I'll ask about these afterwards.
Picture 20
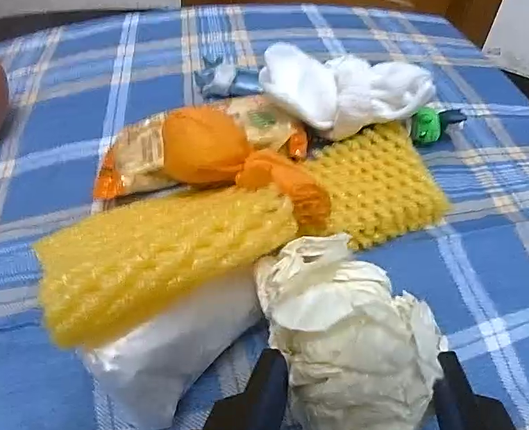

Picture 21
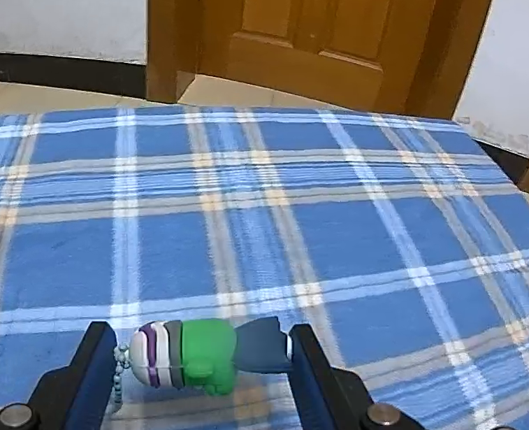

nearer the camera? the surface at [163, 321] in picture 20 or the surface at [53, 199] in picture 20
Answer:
surface at [163, 321] in picture 20
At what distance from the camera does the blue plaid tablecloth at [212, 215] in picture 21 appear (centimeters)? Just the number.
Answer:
22.5
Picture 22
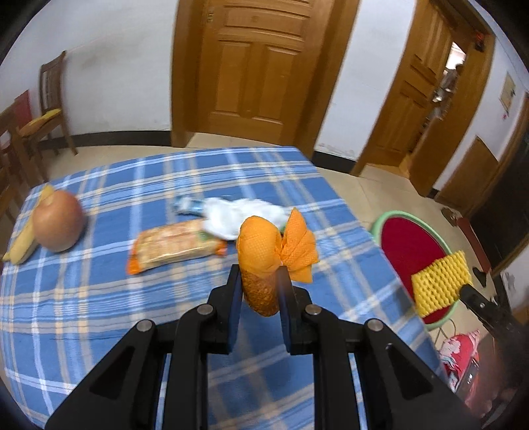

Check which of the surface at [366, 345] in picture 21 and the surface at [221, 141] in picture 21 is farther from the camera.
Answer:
surface at [221, 141] in picture 21
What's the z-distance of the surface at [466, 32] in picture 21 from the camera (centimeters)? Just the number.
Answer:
104.8
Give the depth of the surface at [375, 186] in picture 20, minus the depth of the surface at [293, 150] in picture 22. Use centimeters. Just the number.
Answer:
-20.1
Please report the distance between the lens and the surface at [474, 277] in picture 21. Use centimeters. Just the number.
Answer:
22.4
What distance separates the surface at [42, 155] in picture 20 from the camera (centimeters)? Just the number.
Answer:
21.1
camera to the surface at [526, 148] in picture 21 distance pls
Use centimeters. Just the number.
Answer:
125.5
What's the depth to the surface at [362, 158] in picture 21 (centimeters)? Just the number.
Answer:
29.0
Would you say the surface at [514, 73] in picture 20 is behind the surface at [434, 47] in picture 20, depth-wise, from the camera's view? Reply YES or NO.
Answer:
YES
